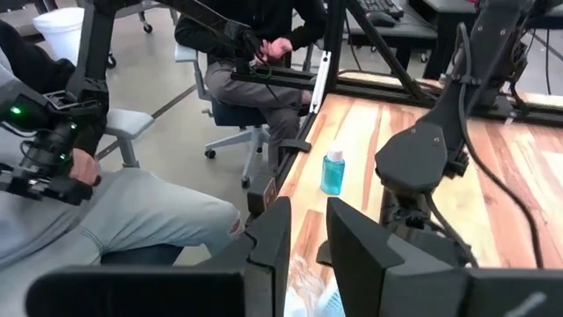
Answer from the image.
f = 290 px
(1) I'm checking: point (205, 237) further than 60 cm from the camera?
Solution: Yep.
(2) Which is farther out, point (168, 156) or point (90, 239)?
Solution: point (168, 156)
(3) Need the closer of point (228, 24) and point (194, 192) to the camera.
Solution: point (228, 24)
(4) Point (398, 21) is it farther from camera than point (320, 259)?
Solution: Yep.
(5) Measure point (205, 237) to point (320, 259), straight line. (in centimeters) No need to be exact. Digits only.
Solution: 56
